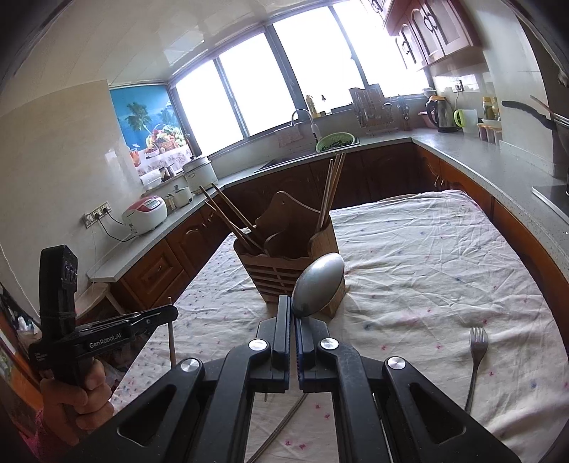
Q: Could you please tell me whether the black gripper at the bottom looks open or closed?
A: Open, prongs spread apart
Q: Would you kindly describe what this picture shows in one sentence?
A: A kitchen with a white cloth-covered surface holding a brown wooden container of long utensils, with a black pronged gripper in front and a hand holding a black device on the left.
Q: Depth estimate for the rice cooker at (x=146, y=214), please. (Unit: m) Digits only.
A: 1.15
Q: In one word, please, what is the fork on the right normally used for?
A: Eating
Q: how far away is the spot at pixel (x=275, y=173) from the camera in this shot
(Unit: m) Digits only.
A: 1.49
Q: In this picture, how far from the camera is the spot at pixel (x=207, y=95) in m? Digits only.
A: 1.92
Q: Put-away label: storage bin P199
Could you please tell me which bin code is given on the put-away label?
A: P199
Q: From where this photo was taken, how far away is the spot at (x=318, y=285) in m? Digits only.
A: 0.10
